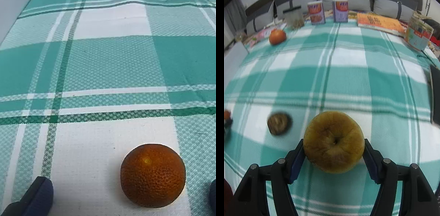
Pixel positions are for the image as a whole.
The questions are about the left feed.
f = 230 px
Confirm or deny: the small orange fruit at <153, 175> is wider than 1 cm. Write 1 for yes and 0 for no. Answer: 1
